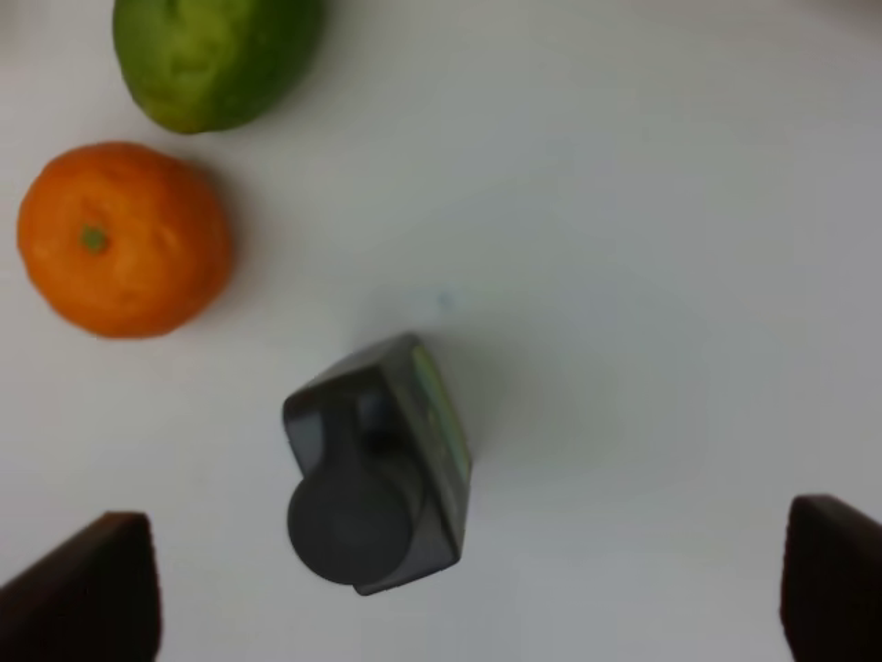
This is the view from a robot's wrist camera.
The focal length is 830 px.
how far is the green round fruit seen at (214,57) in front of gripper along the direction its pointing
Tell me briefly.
Around 18.4 cm to go.
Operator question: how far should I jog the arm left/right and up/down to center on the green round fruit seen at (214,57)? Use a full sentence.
Move 7.6 cm to the left and 5.4 cm up to align with the green round fruit seen at (214,57).
